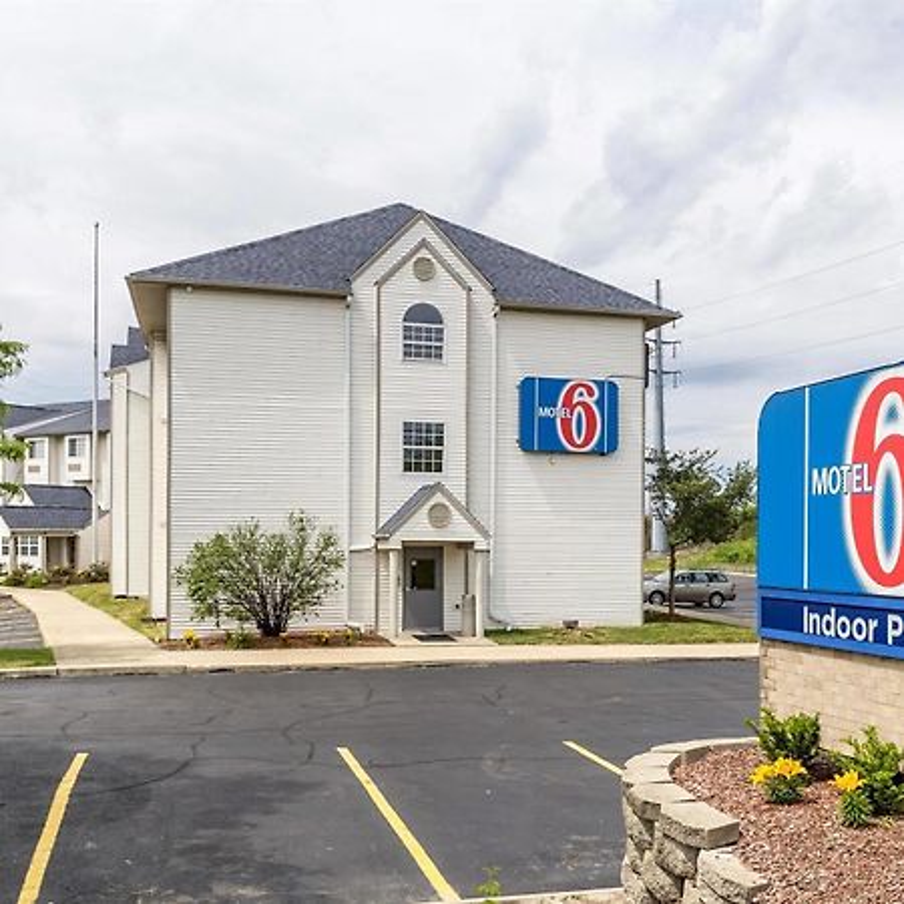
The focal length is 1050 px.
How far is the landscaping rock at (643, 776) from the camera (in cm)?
721.9
